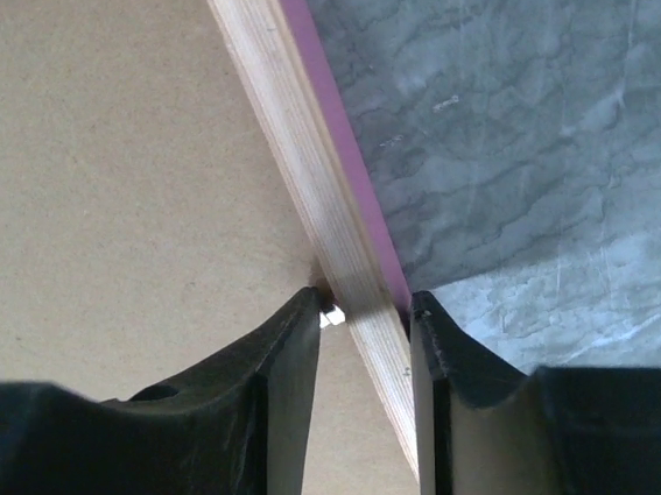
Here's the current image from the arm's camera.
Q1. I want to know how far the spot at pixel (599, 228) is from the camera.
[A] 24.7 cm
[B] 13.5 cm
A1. B

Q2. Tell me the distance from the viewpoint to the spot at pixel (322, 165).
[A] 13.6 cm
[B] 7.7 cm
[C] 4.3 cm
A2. A

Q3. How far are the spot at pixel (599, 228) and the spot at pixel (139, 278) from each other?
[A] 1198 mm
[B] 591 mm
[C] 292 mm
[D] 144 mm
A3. D

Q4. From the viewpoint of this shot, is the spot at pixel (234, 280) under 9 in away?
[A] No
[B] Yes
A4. B

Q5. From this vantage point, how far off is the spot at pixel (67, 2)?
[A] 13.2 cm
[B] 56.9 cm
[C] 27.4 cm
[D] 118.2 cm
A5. A

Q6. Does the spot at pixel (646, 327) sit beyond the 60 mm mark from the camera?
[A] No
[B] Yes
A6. B

